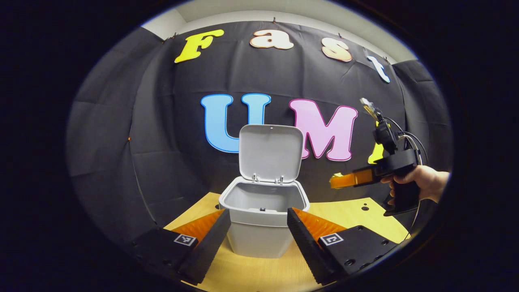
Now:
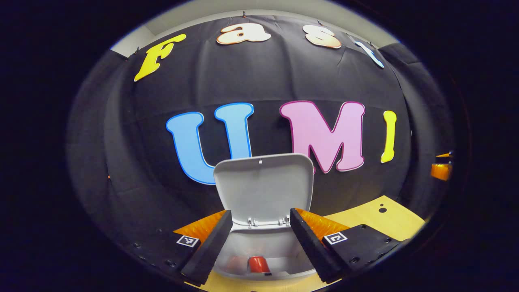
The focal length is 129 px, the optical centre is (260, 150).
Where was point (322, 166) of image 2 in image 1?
[314, 152]
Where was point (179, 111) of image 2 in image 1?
[214, 92]
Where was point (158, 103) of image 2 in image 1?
[195, 83]
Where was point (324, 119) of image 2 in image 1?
[321, 115]
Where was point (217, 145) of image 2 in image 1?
[239, 122]
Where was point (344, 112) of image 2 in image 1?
[338, 113]
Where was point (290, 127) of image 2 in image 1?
[295, 117]
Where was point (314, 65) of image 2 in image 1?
[322, 74]
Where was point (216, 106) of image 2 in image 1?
[244, 93]
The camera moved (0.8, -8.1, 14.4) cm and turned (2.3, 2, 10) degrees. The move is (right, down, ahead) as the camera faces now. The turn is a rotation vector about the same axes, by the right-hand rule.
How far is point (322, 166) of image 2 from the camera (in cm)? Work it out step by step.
Same point in image 1: (314, 152)
Lens distortion: too large to triangulate
Depth by eye ≈ 43.6 cm
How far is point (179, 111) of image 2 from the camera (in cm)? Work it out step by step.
Same point in image 1: (214, 92)
Lens distortion: too large to triangulate
Depth by eye ≈ 38.9 cm
